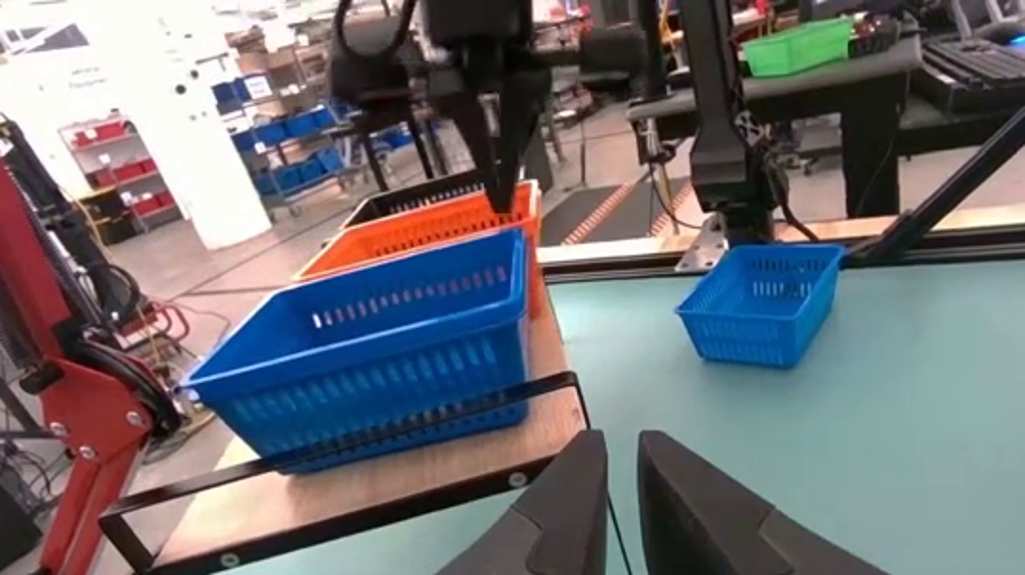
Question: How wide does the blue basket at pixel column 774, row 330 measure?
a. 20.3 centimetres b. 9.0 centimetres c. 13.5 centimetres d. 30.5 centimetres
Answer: c. 13.5 centimetres

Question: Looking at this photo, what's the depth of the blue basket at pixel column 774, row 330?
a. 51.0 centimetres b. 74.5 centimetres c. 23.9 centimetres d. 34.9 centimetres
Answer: a. 51.0 centimetres

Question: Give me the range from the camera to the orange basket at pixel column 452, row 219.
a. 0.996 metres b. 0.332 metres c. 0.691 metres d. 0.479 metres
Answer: d. 0.479 metres

